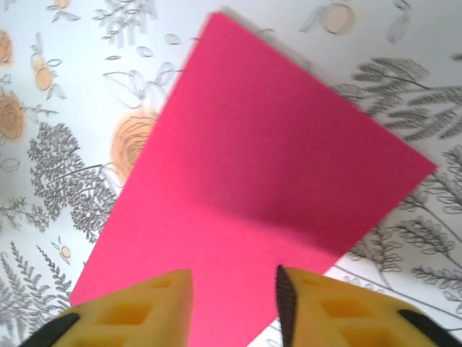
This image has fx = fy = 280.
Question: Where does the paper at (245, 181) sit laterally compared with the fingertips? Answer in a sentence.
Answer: The left/right gap between the gripper fingers and the paper at (245, 181) measures 4 mm right.

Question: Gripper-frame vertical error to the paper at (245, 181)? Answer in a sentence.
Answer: According to the wrist camera, the paper at (245, 181) sits relative to the claw's center line at 20 mm up.

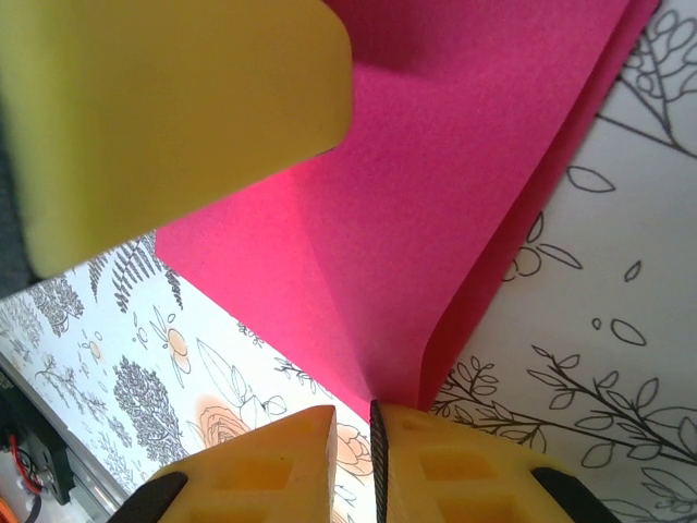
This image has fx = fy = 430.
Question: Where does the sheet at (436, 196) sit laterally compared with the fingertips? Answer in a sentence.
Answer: The left/right gap between the gripper fingers and the sheet at (436, 196) measures 13 mm right.

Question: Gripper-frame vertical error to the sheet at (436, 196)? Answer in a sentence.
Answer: According to the wrist camera, the sheet at (436, 196) sits relative to the claw's center line at 51 mm up.

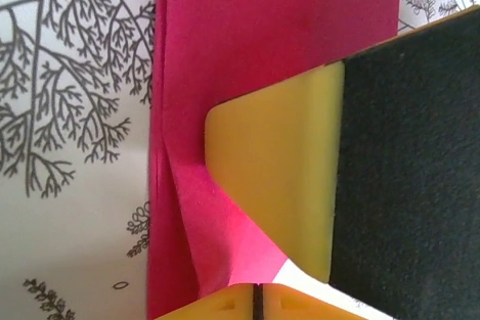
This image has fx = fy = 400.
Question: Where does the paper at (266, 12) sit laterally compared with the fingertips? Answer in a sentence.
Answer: The left/right gap between the gripper fingers and the paper at (266, 12) measures 2 mm right.

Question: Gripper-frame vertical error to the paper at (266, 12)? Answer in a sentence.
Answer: According to the wrist camera, the paper at (266, 12) sits relative to the claw's center line at 61 mm up.

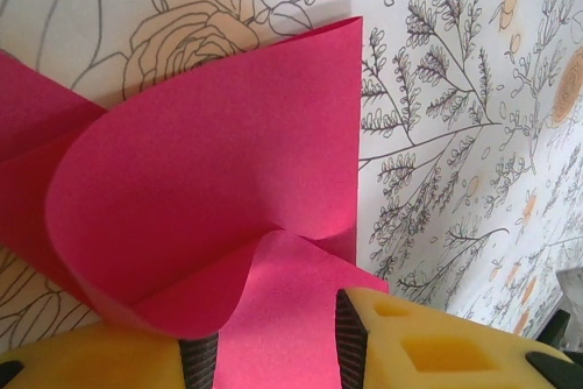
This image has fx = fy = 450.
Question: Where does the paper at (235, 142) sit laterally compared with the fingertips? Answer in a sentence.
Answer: The left/right gap between the gripper fingers and the paper at (235, 142) measures 7 mm left.

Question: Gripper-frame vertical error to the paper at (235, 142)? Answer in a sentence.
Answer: According to the wrist camera, the paper at (235, 142) sits relative to the claw's center line at 36 mm up.

